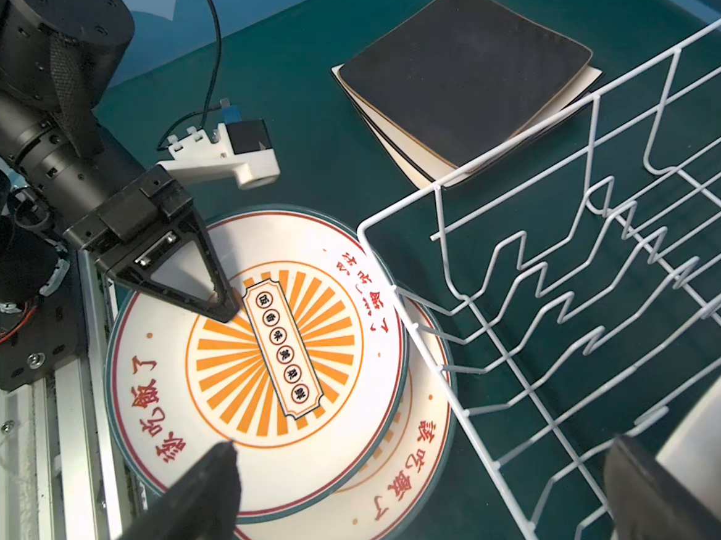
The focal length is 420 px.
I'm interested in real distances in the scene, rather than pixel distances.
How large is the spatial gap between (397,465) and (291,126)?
14.13 inches

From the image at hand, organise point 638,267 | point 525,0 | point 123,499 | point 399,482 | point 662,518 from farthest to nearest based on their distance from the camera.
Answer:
point 525,0 → point 123,499 → point 638,267 → point 399,482 → point 662,518

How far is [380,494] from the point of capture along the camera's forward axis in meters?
0.293

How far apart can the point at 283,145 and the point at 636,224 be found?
372 mm

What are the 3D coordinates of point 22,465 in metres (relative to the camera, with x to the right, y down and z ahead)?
(-0.263, 0.141, 0.388)

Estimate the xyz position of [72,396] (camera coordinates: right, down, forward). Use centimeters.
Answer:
(-24.2, 9.8, 40.7)

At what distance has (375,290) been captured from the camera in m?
0.305

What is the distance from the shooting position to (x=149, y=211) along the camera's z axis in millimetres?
269

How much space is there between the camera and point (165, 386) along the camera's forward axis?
12.18 inches

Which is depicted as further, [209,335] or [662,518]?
[209,335]

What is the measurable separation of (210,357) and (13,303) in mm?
252

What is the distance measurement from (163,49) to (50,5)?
0.462 meters

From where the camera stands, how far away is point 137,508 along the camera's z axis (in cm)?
35.4

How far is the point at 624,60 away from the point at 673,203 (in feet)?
0.646

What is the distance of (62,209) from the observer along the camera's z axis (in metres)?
0.285

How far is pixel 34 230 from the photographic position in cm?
44.0

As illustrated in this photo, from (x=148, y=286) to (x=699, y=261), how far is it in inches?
15.66

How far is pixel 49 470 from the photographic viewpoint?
1.259ft

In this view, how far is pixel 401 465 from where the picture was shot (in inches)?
11.73

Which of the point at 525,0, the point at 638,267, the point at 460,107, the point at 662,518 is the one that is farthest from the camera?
the point at 525,0

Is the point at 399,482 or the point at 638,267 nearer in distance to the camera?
the point at 399,482

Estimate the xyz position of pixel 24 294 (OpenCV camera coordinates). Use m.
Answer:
(-0.306, 0.018, 0.435)

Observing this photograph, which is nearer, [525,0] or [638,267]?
[638,267]
